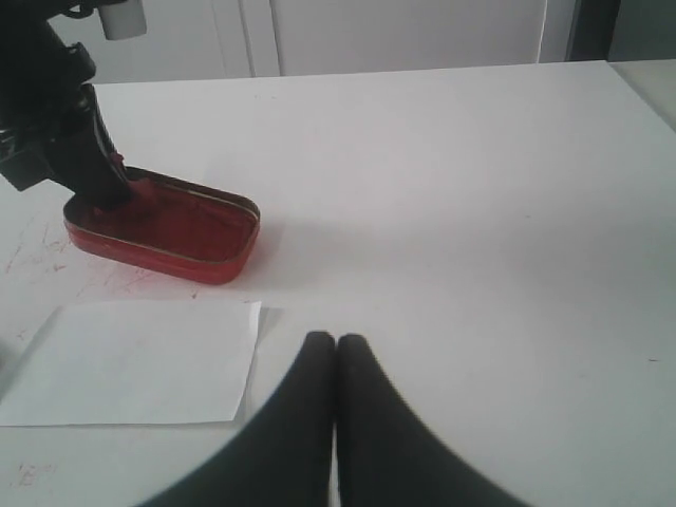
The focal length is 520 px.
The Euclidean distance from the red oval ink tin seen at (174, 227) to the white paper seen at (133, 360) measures 10.7 centimetres.
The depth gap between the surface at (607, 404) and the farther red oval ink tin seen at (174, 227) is 11.8 centimetres.
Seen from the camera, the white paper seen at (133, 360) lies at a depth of 33.7 centimetres.
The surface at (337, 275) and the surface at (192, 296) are 10.7 centimetres apart.
